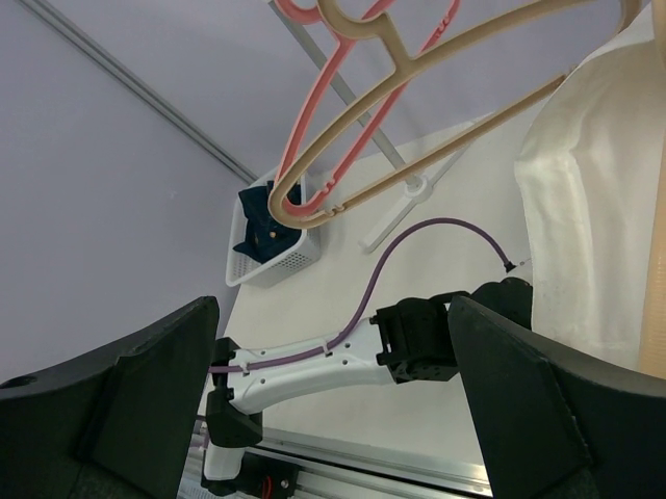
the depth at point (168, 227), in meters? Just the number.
1.04
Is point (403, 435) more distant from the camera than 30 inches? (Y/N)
N.
